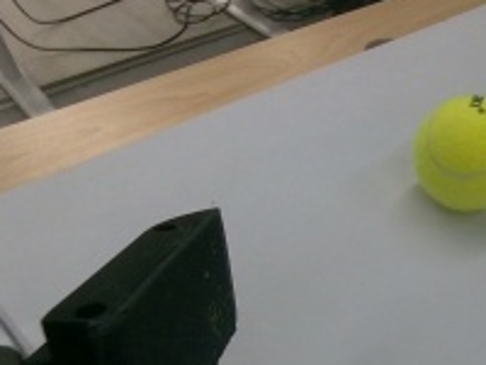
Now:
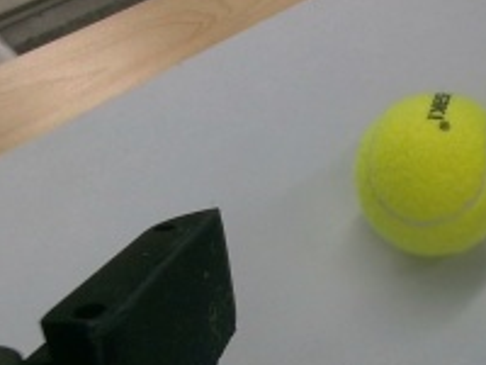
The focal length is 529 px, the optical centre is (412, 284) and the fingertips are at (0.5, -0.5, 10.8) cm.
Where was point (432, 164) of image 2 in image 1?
[473, 134]
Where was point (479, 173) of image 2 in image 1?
out of view
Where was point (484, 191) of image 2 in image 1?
out of view
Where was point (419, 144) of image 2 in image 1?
[464, 121]
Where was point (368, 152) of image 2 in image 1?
[427, 128]
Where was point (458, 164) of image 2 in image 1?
out of view
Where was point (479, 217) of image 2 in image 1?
out of view
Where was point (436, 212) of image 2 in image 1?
[474, 167]
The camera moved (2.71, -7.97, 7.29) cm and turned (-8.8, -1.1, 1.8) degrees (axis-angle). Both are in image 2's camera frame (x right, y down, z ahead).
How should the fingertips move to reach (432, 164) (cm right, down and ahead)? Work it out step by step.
Same point in image 1: (473, 134)
Lens distortion: small
Corrected for the turn = (473, 134) rotated by (8.8, 1.1, -1.8) degrees = (481, 39)
Shift in y = 39 - 164 = -125 px
Pixels from centre = 39 - 284 = -245 px
Depth = (focal length * move down - pixels from centre * move ahead) / shift = (529 * (-7.97) - (-245) * 7.29) / (-125) = (-4216.13 - (-1786.05)) / (-125) = -2430.08 / (-125) = 19.4 cm
Right of the camera = (x - centre x) * depth / focal length = (432 - 412) * 19.4 / 529 = 0.7 cm
Down from the camera = (y - centre y) * depth / focal length = (164 - 284) * 19.4 / 529 = -4.4 cm
Offset = (right, down, depth) - fingertips = (0.7, -4.4, 19.4) - (0.5, -0.5, 10.8) = (0.2, -3.9, 8.6) cm
Between the fingers? no
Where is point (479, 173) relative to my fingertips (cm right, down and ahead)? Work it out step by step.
Same point in image 1: out of view, so can't triangulate
Depth by eye ≈ 19.5 cm
Right of the camera = (x - centre x) * depth / focal length = (479 - 412) * 19.5 / 529 = 2.5 cm
Down from the camera = (y - centre y) * depth / focal length = (173 - 284) * 19.5 / 529 = -4.1 cm
Offset = (right, down, depth) - fingertips = (2.5, -4.1, 19.5) - (0.5, -0.5, 10.8) = (2.0, -3.6, 8.7) cm
Between the fingers? no
